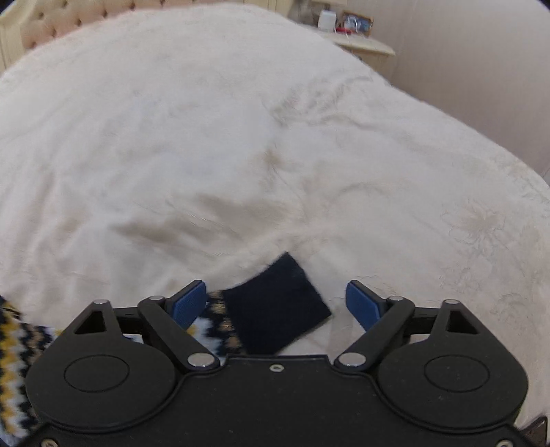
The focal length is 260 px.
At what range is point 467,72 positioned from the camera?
0.884 m

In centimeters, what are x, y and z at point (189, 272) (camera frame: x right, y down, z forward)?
(-8.0, 3.9, 21.7)

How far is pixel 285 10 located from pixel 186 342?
144.9 centimetres

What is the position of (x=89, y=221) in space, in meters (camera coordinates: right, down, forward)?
(-0.215, -0.008, 0.232)

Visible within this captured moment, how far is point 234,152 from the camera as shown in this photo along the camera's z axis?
1.001ft

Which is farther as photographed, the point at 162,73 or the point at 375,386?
the point at 162,73

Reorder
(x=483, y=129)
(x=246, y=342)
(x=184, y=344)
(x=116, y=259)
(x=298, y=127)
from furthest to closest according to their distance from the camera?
(x=483, y=129) → (x=298, y=127) → (x=116, y=259) → (x=246, y=342) → (x=184, y=344)

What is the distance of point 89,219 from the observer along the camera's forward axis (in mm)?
234

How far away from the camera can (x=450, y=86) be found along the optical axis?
1023 mm

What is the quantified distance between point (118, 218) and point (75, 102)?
38.4 cm

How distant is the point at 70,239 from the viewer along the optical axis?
217 millimetres

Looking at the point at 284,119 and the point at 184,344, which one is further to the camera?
the point at 284,119

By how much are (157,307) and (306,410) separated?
66 mm

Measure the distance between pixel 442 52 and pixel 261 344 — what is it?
1.608 meters

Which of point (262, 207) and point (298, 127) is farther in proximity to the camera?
point (298, 127)

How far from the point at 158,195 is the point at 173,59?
0.441m

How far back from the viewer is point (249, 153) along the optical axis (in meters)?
0.306

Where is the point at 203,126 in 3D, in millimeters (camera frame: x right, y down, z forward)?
(-108, -146, 334)

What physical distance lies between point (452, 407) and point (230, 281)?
0.196 meters

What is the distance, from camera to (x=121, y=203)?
0.820ft

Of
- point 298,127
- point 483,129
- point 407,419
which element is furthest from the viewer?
point 483,129

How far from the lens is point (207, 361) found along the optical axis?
56mm

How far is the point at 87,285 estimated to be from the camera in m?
0.194
